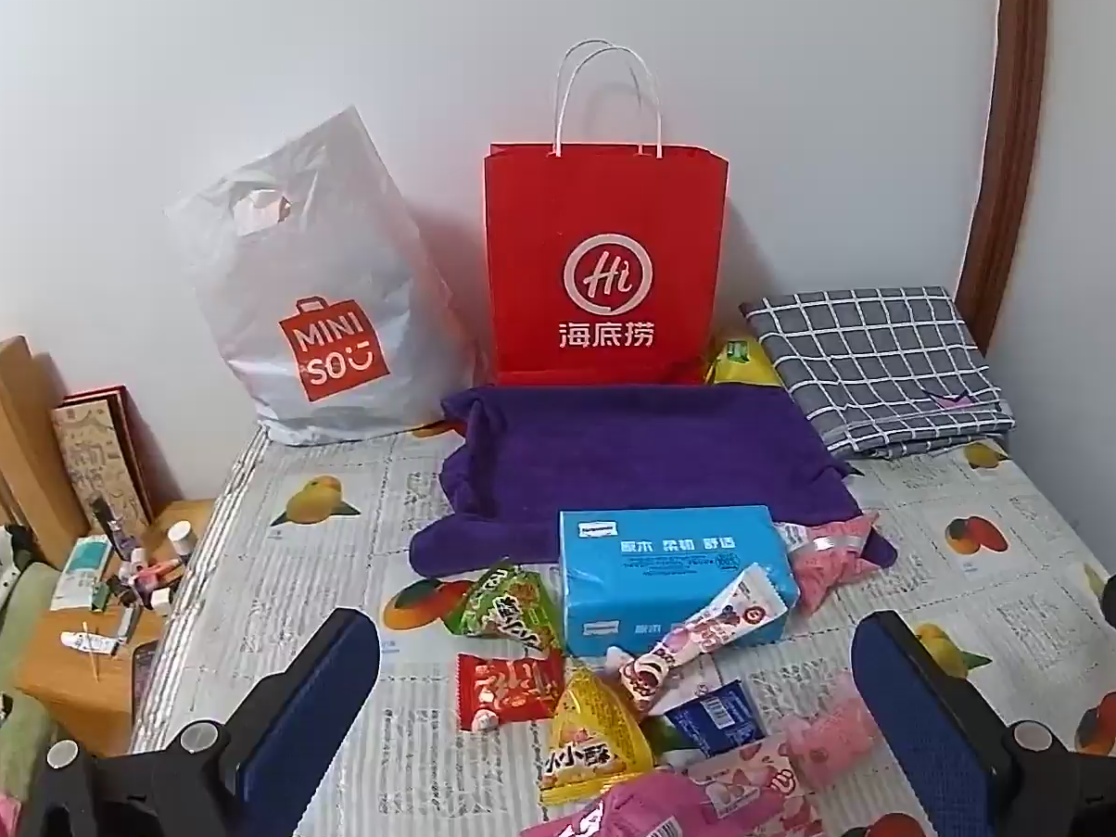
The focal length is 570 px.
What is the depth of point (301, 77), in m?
0.447
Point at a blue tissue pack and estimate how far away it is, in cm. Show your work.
Position in the image: (638, 571)
Edge pixels: (562, 585), (791, 573)
Size in the image = √((791 − 562)² + (585 − 573)²) = 229 px
True size ≈ 15.1 cm
Distance = focal length × true size ÷ size in the image = 570 × 15.1 ÷ 229 = 37.6 cm
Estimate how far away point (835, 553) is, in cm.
39.2
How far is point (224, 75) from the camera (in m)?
0.417
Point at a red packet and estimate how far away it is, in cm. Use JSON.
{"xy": [494, 689], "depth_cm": 32.3}
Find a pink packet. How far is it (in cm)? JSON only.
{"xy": [659, 822], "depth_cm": 22.0}
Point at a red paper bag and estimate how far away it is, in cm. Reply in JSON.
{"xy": [602, 236], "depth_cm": 50.3}
